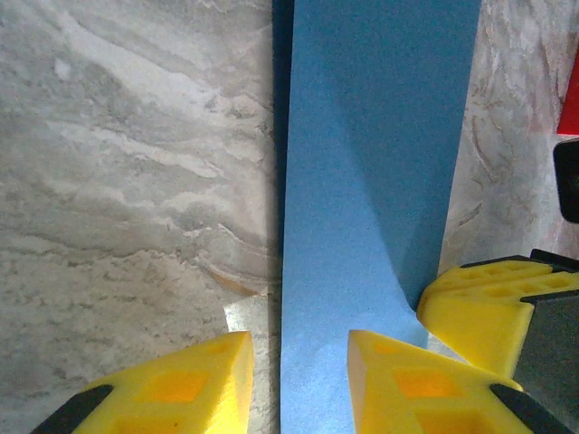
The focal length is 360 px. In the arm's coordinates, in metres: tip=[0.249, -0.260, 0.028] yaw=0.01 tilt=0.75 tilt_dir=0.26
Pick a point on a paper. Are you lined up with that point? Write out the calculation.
Paper: at (371, 163)
Going straight down, the gripper lands at: (265, 327)
Error right in the image ≈ 0.041 m
Error up in the image ≈ 0.045 m
Image right, in the arm's axes = (cos(yaw), sin(yaw)) = (cos(0.01), sin(0.01)) = (1.000, 0.010)
Image up, in the arm's axes = (-sin(yaw), cos(yaw)) = (-0.010, 1.000)
Move = error right × image right + error up × image up = 0.041 × (1.000, 0.010) + 0.045 × (-0.010, 1.000) = (0.041, 0.045) m
Goal = tip + move = (0.249, -0.260) + (0.041, 0.045) = (0.290, -0.215) m
Length of the move = √(0.041² + 0.045²) = 0.061 m
Lined up (within 0.02 m)? 0.061 ≥ 0.02, so no
